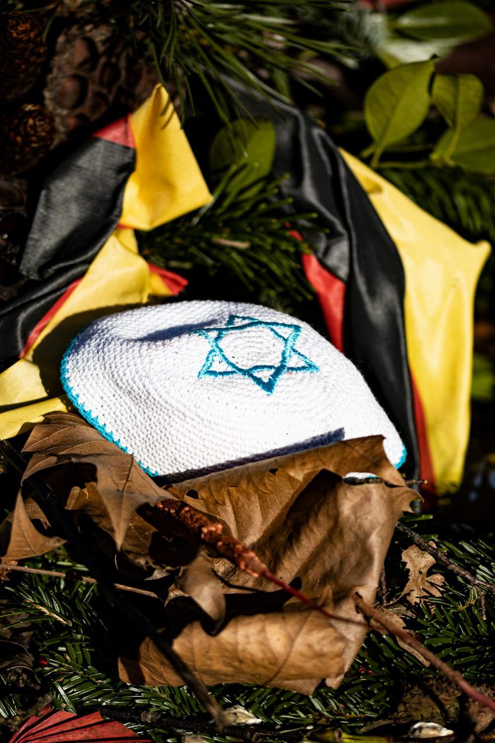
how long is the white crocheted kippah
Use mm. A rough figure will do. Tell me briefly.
Best guess, 150 mm.

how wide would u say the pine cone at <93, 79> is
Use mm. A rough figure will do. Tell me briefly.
Best guess: 58 mm.

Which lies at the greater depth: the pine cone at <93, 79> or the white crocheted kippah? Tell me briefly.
My answer is the pine cone.

